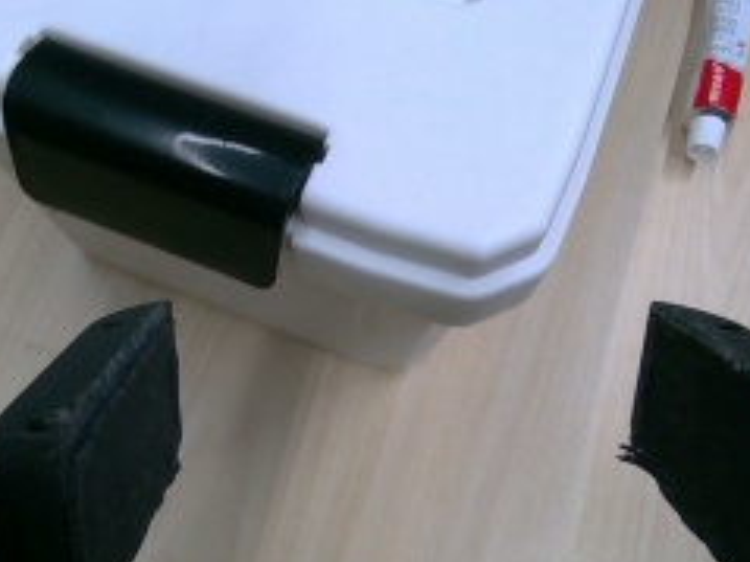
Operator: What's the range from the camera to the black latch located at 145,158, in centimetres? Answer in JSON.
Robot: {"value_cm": 13.9}
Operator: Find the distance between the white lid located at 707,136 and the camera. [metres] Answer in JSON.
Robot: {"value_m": 0.299}
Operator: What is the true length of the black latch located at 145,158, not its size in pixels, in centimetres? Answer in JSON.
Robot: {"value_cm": 6.4}
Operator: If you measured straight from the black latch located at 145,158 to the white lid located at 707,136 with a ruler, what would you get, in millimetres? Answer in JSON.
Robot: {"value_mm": 259}
